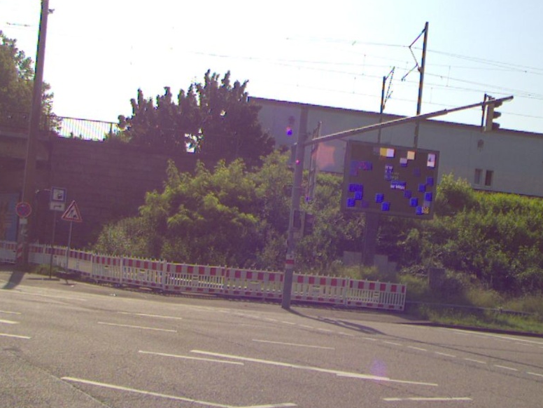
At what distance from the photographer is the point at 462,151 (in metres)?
63.4

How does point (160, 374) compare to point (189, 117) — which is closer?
point (160, 374)

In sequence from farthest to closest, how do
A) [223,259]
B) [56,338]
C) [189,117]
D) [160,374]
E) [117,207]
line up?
[189,117] → [117,207] → [223,259] → [56,338] → [160,374]

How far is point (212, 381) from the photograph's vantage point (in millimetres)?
8122

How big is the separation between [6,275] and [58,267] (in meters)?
2.02

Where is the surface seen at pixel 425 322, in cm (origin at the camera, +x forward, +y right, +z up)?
(2190, 501, -367)

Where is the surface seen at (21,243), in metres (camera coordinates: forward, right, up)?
(31.23, -10.91, -1.74)

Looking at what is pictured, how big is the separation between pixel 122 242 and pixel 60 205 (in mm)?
3134

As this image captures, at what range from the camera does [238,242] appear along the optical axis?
93.9 feet

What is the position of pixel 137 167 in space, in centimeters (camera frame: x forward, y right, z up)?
(3599, -672, 174)

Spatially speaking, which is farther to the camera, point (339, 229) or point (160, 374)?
point (339, 229)

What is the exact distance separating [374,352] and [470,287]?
1519 centimetres

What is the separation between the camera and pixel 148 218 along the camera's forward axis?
29638 mm

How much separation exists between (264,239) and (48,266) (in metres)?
9.03

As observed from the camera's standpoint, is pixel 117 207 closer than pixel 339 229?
No

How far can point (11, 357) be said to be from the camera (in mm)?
8282

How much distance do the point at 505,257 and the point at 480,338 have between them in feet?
38.4

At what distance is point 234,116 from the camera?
179ft

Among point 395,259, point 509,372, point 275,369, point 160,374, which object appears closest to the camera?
point 160,374

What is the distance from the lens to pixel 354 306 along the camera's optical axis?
2441 cm

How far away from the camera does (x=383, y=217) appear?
31.2 metres

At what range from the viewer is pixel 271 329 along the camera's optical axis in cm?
1556

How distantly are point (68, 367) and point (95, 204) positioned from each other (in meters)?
28.6
